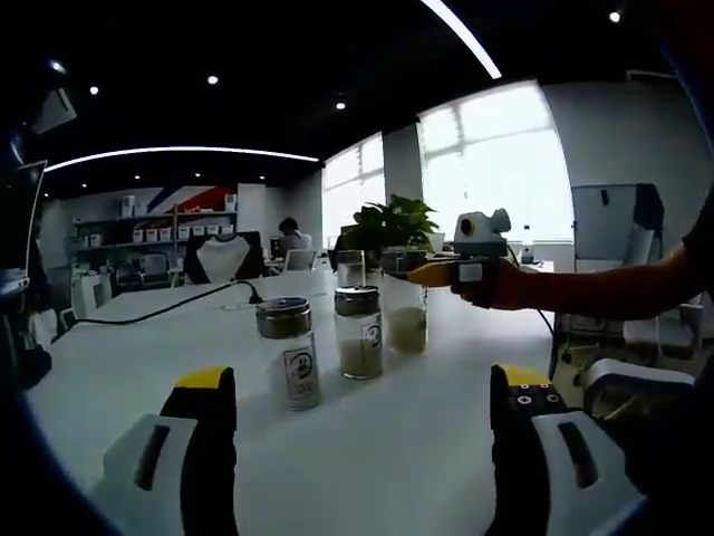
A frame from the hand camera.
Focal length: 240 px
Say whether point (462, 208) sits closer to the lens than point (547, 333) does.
Nope.

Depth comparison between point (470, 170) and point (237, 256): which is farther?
point (470, 170)

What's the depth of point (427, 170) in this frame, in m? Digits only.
2.65

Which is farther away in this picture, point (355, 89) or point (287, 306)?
point (355, 89)

